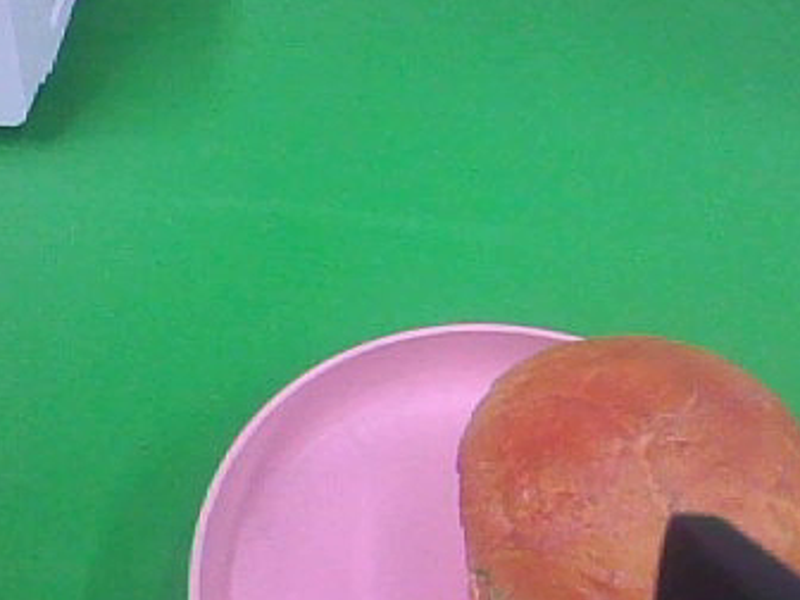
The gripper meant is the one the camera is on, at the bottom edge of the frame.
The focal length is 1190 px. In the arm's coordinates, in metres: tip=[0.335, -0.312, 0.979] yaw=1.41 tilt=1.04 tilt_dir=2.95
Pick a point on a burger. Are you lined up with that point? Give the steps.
Burger: at (646, 522)
Spot straight below the gripper: below the picture
Error right in the picture ≈ 0.095 m
Error up in the picture ≈ 0.089 m
Picture right, in the arm's axes = (cos(yaw), sin(yaw)) = (cos(1.41), sin(1.41)) = (0.160, 0.987)
Picture up, in the arm's axes = (-sin(yaw), cos(yaw)) = (-0.987, 0.160)
Move = error right * picture right + error up * picture up = 0.095 * (0.160, 0.987) + 0.089 * (-0.987, 0.160) = (-0.073, 0.108) m
Goal = tip + move = (0.335, -0.312) + (-0.073, 0.108) = (0.262, -0.204) m
Length of the move = sqrt((-0.073)^2 + 0.108^2) = 0.130 m
Lined up (within 0.02 m)? 0.130 >= 0.02, so no
